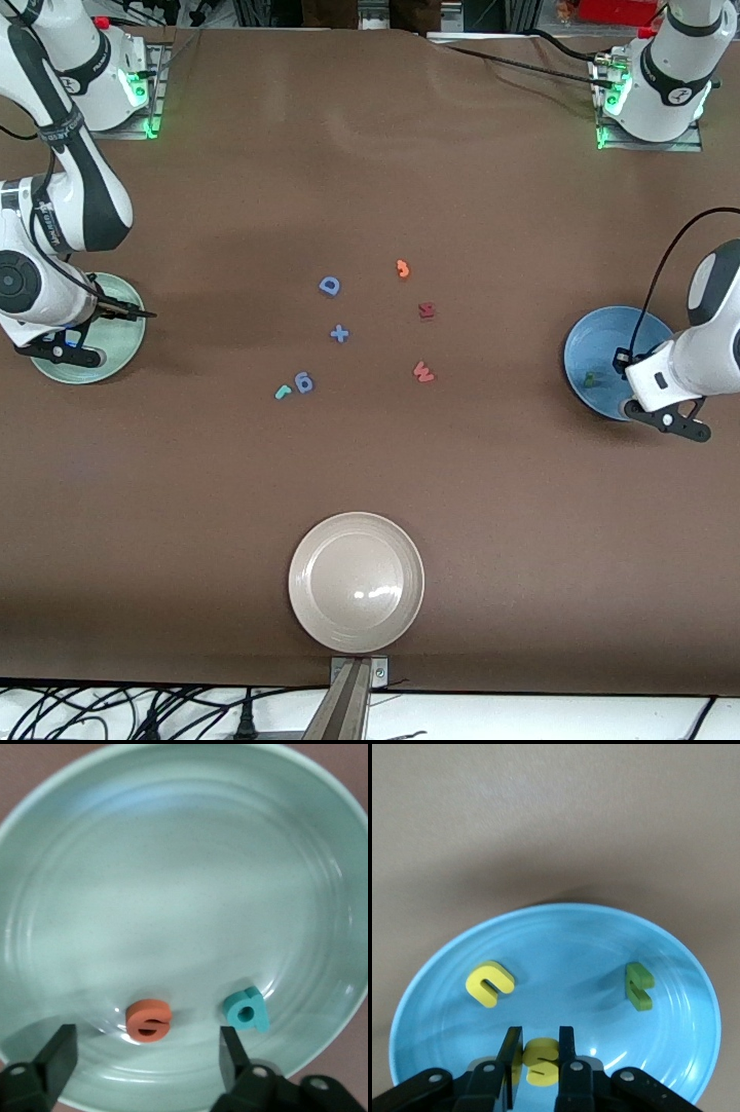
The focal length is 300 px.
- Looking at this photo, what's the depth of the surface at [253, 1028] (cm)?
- 18.7cm
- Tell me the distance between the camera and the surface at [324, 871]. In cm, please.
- 14.7cm
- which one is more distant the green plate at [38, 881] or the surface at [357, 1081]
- the surface at [357, 1081]
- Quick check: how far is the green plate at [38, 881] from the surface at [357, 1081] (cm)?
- 26.9cm
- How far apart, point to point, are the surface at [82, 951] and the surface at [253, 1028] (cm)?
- 11.5cm
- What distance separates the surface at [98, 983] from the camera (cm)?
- 15.4cm
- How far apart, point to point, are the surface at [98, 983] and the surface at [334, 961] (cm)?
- 12.9cm
